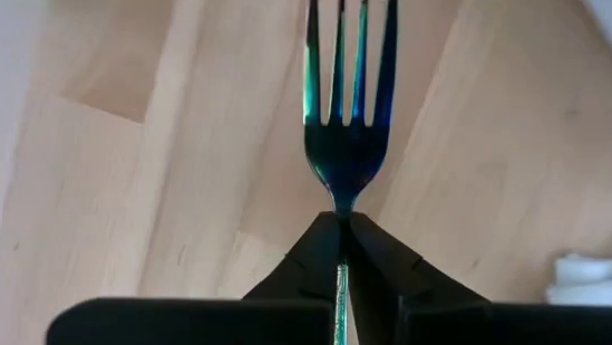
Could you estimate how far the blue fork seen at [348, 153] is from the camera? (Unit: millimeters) 106 millimeters
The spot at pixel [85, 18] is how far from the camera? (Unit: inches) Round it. 5 inches
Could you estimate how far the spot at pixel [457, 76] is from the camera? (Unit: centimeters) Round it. 12 centimeters
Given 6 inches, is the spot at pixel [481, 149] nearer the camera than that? Yes
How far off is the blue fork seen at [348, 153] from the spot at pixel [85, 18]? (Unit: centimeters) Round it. 11 centimeters
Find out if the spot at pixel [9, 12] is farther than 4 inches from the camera Yes
